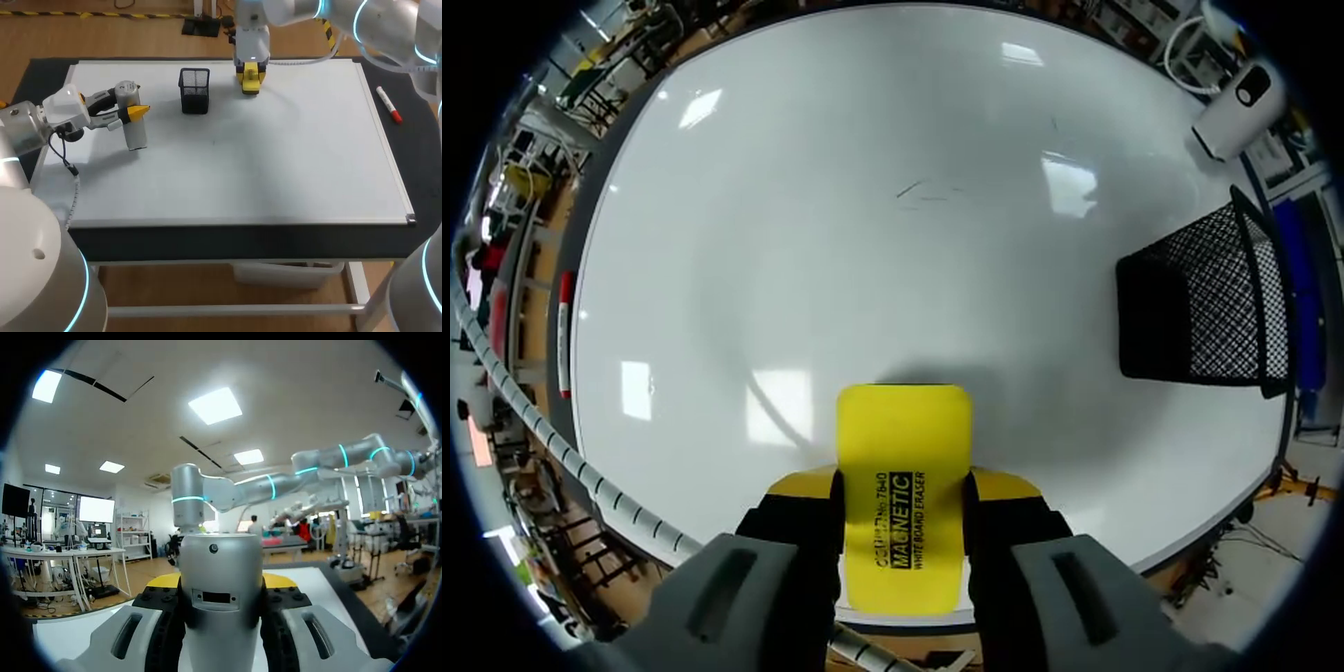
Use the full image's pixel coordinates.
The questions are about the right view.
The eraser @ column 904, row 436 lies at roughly 9.8 cm from the camera.
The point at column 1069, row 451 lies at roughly 13.4 cm from the camera.
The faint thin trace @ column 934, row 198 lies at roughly 14.6 cm from the camera.
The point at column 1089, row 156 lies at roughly 14.5 cm from the camera.
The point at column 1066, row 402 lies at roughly 13.6 cm from the camera.
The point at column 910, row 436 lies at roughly 9.8 cm from the camera.
